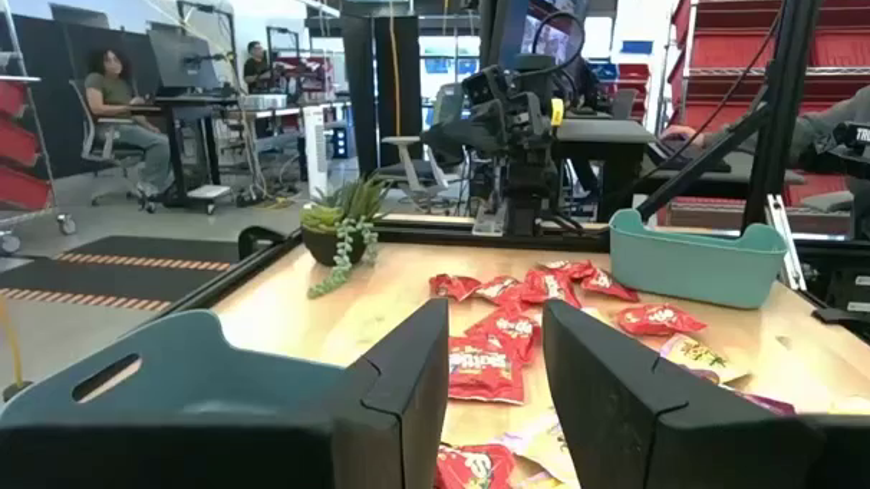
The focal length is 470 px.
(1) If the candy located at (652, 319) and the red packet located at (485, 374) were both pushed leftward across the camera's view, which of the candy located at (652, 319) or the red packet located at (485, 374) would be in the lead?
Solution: The red packet
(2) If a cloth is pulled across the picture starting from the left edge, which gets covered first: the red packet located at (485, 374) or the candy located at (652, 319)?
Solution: The red packet
